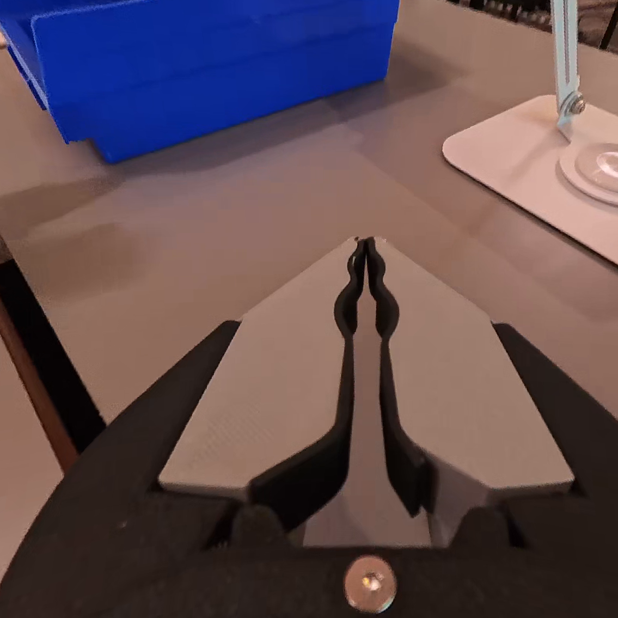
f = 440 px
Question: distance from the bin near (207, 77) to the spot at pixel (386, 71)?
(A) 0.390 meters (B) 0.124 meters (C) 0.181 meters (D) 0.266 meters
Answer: C

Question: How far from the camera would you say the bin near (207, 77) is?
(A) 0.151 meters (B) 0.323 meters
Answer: B

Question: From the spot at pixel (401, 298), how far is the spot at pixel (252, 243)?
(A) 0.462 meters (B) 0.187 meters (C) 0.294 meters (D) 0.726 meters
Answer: B

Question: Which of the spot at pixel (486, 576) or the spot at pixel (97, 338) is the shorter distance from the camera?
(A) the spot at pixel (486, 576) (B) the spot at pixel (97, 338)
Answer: A

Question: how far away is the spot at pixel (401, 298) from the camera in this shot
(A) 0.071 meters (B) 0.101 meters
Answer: B

